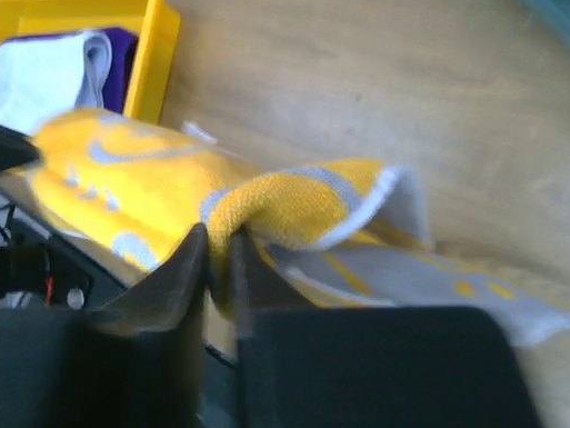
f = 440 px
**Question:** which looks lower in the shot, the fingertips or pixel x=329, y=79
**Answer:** the fingertips

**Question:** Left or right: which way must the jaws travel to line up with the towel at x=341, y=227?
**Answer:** right

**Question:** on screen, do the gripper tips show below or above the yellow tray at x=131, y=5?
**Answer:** below

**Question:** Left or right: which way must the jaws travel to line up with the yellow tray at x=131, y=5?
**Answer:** left

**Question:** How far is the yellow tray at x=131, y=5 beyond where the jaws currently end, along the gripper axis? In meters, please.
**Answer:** about 0.410 m

